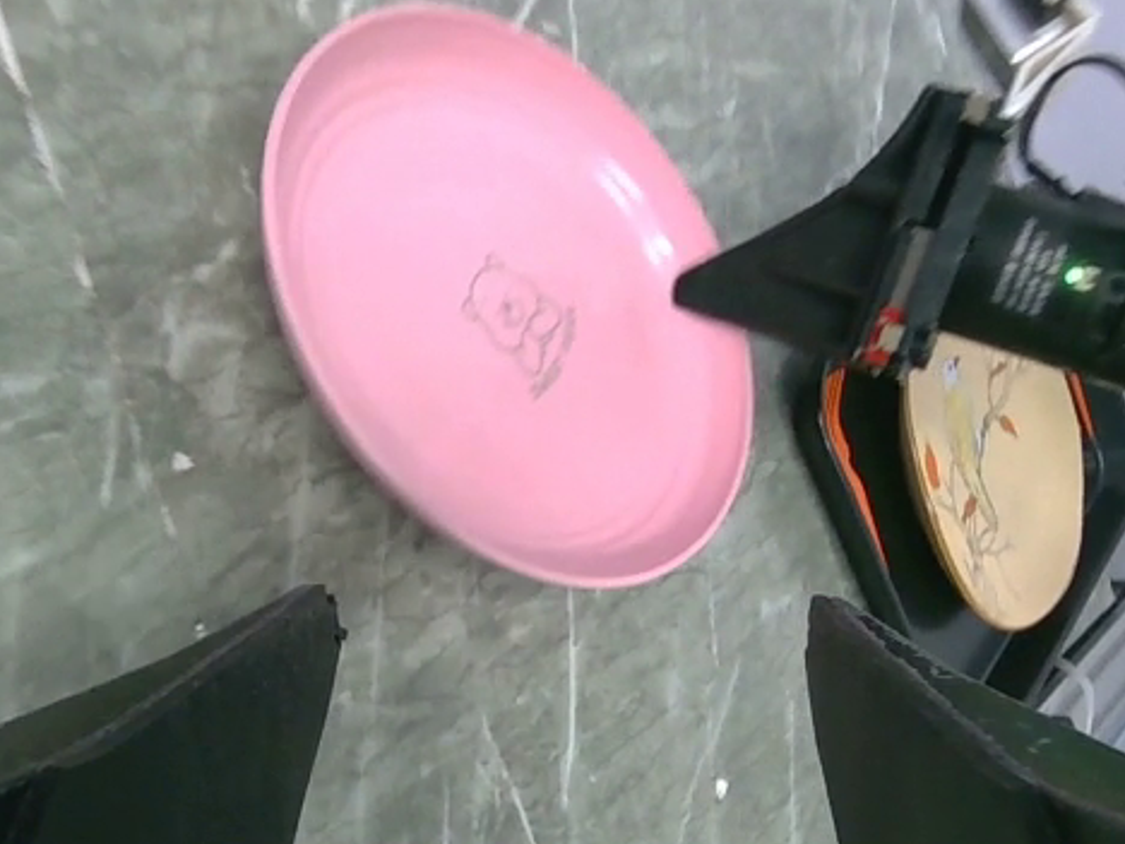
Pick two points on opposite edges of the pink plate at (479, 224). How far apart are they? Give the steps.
Physical span ≈ 19.4 cm
Edge pixels: (335, 31), (677, 563)
Span in the image = √((677 - 335)² + (563 - 31)²) = 632 px
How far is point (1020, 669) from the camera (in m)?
0.533
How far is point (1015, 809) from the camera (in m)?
0.073
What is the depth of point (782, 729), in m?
0.416
